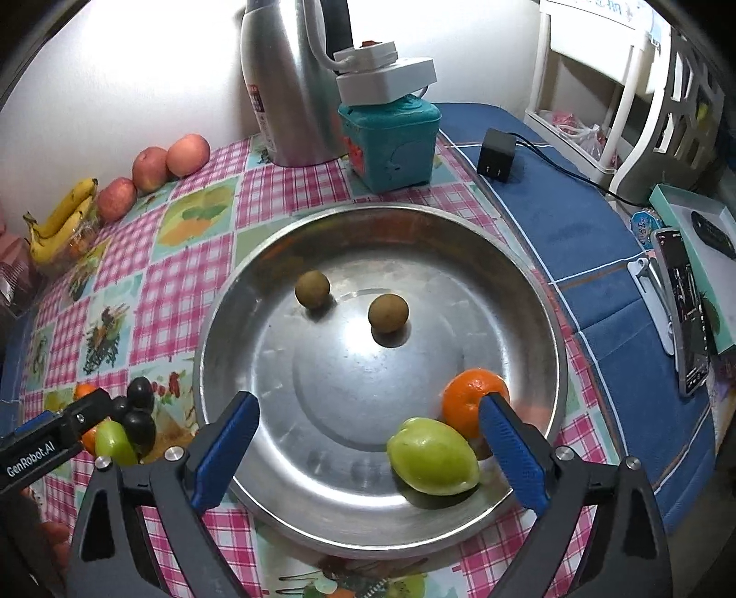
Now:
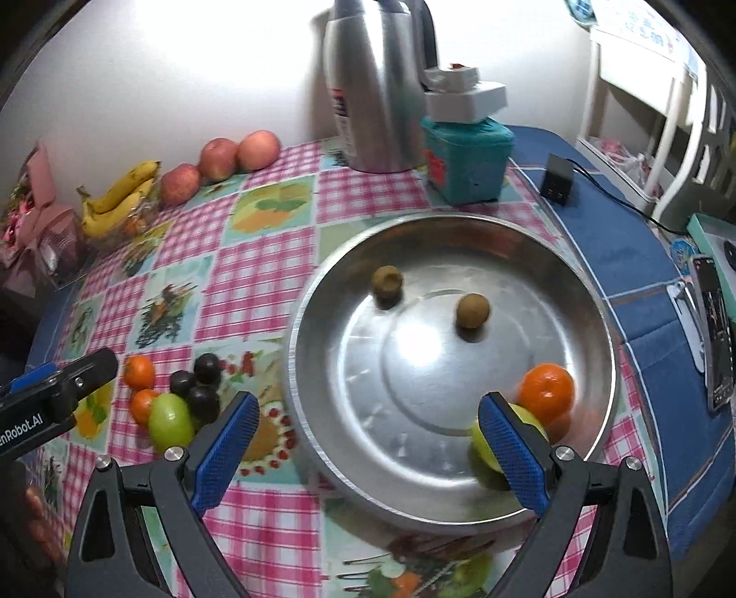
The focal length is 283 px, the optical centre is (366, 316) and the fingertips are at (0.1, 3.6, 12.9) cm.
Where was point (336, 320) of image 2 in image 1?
[248, 333]
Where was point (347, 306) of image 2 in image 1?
[259, 317]
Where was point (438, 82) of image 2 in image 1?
[346, 62]
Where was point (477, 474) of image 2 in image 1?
[402, 491]
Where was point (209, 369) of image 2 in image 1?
[140, 393]
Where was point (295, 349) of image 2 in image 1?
[203, 368]
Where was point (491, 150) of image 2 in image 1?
[412, 130]
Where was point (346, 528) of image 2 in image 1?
[276, 545]
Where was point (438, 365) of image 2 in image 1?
[355, 375]
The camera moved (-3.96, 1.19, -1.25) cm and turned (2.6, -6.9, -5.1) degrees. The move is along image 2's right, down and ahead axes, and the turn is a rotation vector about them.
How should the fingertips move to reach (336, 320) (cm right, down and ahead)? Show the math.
Same point in image 1: (248, 333)
Lens distortion: too large to triangulate
Depth ≈ 20.7 cm
Right of the camera = (x - centre x) × depth / focal length = (336 - 366) × 20.7 / 283 = -2.2 cm
Down from the camera = (y - centre y) × depth / focal length = (320 - 316) × 20.7 / 283 = 0.3 cm
Offset = (right, down, depth) - fingertips = (-2.2, 0.3, 20.7) - (0.1, 3.6, 12.9) = (-2.3, -3.3, 7.8) cm
Is that point where the fingertips would close? no
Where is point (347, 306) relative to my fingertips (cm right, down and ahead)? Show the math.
Same point in image 1: (259, 317)
Lens distortion: too large to triangulate
Depth ≈ 21.4 cm
Right of the camera = (x - centre x) × depth / focal length = (347 - 366) × 21.4 / 283 = -1.4 cm
Down from the camera = (y - centre y) × depth / focal length = (306 - 316) × 21.4 / 283 = -0.8 cm
Offset = (right, down, depth) - fingertips = (-1.4, -0.8, 21.4) - (0.1, 3.6, 12.9) = (-1.5, -4.4, 8.5) cm
Is that point where the fingertips would close? no
